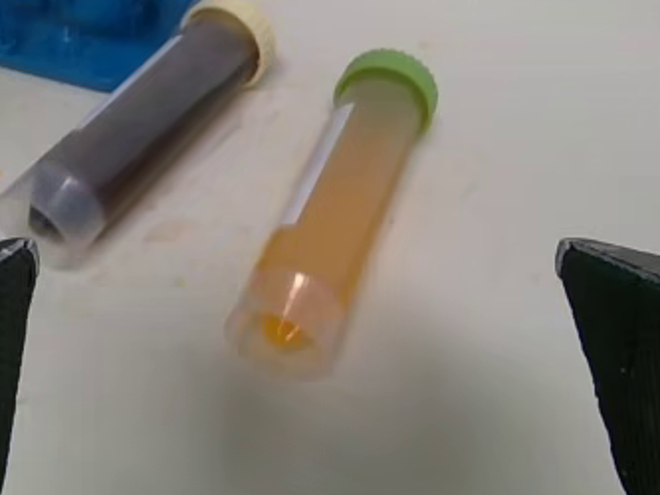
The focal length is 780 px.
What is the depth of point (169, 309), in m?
0.223
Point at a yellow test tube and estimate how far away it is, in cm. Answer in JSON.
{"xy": [288, 321], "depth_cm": 20.4}
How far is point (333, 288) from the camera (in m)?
0.207
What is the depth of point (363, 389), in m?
0.207
